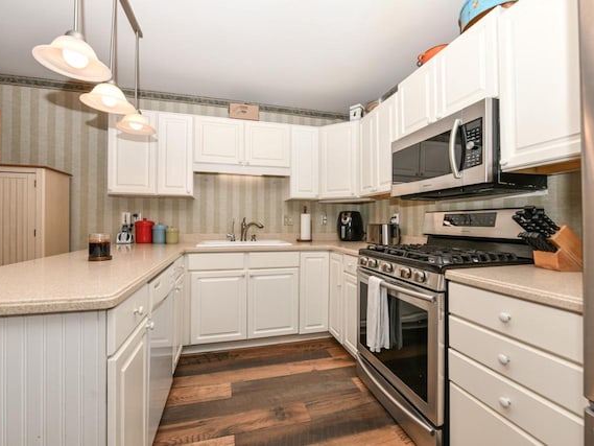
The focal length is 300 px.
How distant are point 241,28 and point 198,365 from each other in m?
2.53

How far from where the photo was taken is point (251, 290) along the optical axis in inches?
103

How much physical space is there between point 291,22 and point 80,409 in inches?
90.3

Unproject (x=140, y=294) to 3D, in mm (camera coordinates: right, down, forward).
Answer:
(-651, 295, 1242)

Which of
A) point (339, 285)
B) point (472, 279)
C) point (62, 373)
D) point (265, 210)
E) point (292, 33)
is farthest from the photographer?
point (265, 210)

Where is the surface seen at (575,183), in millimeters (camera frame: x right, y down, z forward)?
(1315, -188, 1372)

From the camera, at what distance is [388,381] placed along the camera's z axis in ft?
5.79

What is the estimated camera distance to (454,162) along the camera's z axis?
1.60 metres

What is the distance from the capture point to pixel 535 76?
124cm

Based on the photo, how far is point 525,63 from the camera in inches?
50.7

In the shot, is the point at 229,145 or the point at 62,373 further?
the point at 229,145

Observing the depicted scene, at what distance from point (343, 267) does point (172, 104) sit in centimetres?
243

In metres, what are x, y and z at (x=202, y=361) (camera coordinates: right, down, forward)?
(-0.77, 1.12, 2.41)

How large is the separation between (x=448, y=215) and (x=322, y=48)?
1.58 meters

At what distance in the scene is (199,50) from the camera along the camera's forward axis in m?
2.34

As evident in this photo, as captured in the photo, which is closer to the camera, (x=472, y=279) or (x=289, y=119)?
(x=472, y=279)

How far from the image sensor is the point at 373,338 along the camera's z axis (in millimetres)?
1788

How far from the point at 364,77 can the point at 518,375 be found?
8.37 feet

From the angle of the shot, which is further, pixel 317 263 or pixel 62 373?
pixel 317 263

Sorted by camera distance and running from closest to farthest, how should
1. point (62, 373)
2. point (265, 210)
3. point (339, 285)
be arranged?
1. point (62, 373)
2. point (339, 285)
3. point (265, 210)

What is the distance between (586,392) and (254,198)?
2960mm

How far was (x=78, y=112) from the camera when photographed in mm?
2956

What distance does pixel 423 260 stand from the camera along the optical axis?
1498mm
